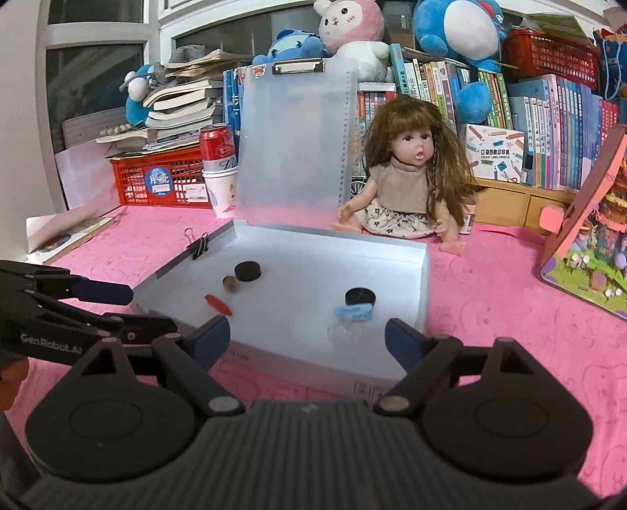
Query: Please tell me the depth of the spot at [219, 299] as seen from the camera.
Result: Roughly 31.2 cm
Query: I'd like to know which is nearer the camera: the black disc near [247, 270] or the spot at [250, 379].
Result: The spot at [250, 379]
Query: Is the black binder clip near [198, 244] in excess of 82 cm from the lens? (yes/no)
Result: No
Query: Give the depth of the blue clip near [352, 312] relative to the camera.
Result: Roughly 28.6 cm
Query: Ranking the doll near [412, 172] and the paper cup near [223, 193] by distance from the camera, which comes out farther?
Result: The paper cup
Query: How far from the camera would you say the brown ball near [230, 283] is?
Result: Roughly 33.3 cm
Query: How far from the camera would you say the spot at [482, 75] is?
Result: Roughly 41.0 cm
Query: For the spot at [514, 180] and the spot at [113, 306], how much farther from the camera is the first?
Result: Roughly 12.5 cm
